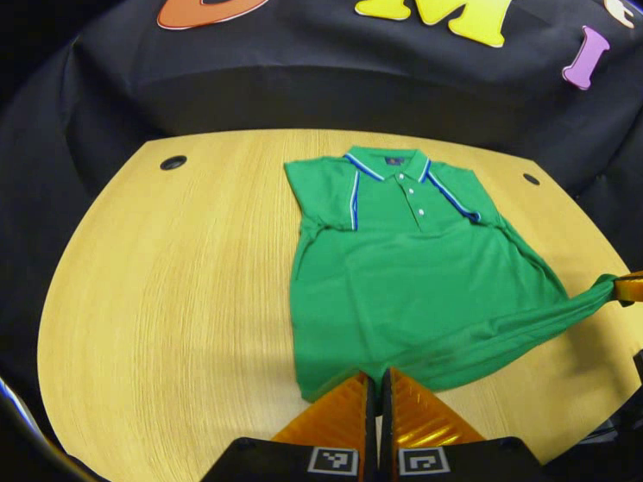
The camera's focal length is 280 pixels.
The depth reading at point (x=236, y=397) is 0.198 m.
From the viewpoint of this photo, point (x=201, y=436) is 0.166 m away.
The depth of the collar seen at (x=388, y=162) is 0.484 m.
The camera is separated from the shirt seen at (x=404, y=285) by 0.285 m.
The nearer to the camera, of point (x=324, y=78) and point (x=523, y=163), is point (x=324, y=78).
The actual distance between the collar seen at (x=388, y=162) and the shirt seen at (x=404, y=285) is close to 0.300 m.
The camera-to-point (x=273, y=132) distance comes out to 0.565 m.
